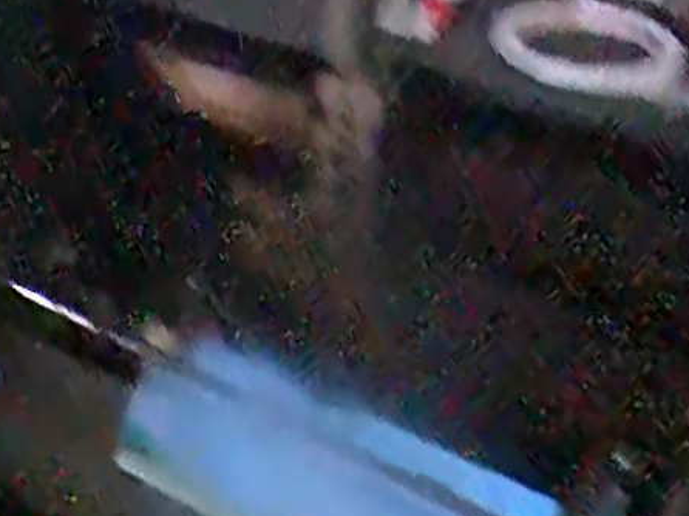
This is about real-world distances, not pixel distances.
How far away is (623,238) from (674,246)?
0.029 m

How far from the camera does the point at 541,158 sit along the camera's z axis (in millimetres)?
558

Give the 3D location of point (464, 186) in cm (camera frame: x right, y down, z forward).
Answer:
(6.8, -4.1, 55.8)

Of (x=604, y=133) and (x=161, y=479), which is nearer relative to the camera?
(x=604, y=133)

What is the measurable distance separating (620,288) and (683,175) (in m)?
0.074

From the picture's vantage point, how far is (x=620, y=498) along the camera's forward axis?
58.6cm

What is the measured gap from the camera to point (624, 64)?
55.2 centimetres

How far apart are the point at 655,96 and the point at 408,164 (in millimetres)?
142

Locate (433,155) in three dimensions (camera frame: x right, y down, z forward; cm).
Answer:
(4.9, -5.7, 54.3)

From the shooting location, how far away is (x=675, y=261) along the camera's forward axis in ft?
1.874

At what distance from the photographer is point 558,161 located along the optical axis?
1.835 ft

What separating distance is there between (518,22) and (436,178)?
0.098 metres

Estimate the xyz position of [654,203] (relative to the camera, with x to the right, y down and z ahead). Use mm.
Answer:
(178, -31, 566)

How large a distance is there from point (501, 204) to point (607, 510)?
7.76 inches

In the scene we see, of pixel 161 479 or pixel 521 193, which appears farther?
pixel 161 479

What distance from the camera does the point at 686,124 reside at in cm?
55.2

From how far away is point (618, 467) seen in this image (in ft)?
1.927

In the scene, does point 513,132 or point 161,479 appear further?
point 161,479

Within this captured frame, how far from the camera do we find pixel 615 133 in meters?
0.555

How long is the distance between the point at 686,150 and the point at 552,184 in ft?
0.247

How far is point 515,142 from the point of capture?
0.553m
